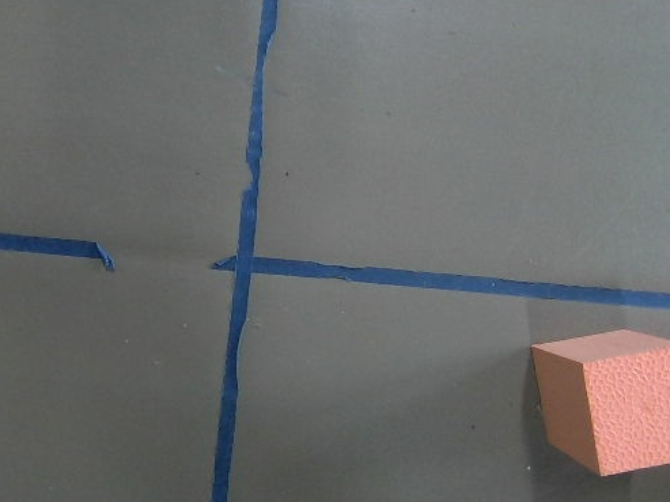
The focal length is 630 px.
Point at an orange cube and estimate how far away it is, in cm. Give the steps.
Position in the image: (619, 389)
Edges: (607, 332), (631, 470)
Apparent size = sqrt((631 - 607)^2 + (470 - 332)^2) = 140 px
Actual size ≈ 8.0 cm
Depth = focal length * actual size / apparent size = 630 * 8.0 / 140 = 36.0 cm
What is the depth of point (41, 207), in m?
0.38
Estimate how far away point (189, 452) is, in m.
0.38
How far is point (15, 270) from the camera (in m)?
0.38
